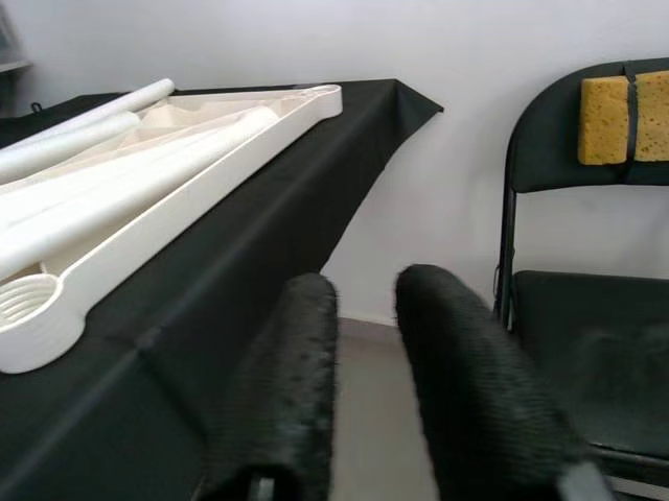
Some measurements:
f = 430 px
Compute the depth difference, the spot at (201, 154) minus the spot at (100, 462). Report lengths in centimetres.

by 15.3 centimetres

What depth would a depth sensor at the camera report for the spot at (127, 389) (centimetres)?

Depth: 25.0 centimetres.

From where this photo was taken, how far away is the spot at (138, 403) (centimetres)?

Around 25.6 centimetres.

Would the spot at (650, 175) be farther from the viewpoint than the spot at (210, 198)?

yes

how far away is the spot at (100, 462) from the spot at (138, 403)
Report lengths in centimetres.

~3.5 centimetres

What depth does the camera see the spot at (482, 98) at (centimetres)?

Its depth is about 69.6 centimetres.

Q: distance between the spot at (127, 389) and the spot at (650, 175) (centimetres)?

Looks like 66.9 centimetres.

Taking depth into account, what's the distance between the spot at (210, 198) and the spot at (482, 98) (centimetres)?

The distance is about 50.9 centimetres.

